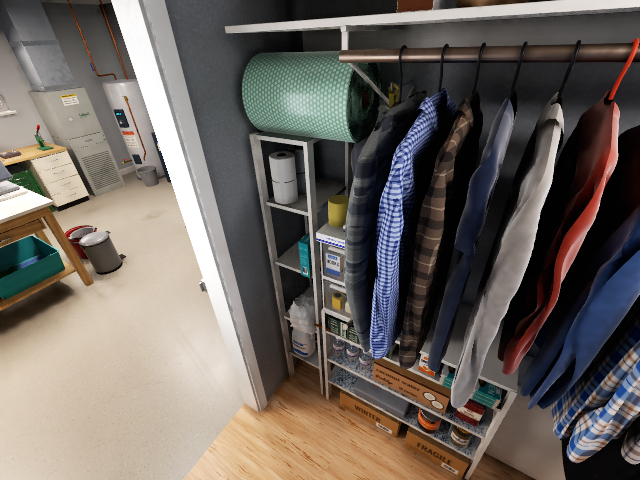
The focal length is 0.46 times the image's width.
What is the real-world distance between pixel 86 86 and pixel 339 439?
5.817 meters

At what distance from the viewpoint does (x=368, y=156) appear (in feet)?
2.253

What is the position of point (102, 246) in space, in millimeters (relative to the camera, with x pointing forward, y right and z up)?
(2966, -2099, -63)

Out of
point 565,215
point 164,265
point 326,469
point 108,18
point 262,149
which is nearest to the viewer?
point 565,215

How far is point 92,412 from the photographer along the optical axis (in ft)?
6.344

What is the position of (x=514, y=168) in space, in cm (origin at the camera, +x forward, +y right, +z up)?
(109.9, 69.5, 25.6)

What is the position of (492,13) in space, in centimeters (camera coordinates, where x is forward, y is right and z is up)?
(60.6, 34.0, 44.6)

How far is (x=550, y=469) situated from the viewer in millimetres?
1459

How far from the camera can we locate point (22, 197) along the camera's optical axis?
259.0 cm

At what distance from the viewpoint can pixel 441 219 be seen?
0.633m

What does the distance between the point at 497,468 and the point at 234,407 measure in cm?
150.0

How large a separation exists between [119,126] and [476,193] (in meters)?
5.631

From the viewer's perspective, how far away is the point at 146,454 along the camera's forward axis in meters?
1.723

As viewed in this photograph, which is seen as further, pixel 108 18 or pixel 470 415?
pixel 108 18

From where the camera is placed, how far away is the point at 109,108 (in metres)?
4.997

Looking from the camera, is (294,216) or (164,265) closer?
(294,216)

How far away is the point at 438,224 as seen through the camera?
0.638 metres

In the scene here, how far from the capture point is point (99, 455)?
68.07 inches

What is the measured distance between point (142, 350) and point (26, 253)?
5.830 ft

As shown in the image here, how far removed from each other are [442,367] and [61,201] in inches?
202.87

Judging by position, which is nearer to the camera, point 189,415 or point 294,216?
point 294,216

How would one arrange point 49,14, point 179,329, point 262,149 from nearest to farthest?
point 262,149, point 179,329, point 49,14

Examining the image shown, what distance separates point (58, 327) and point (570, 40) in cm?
354.8
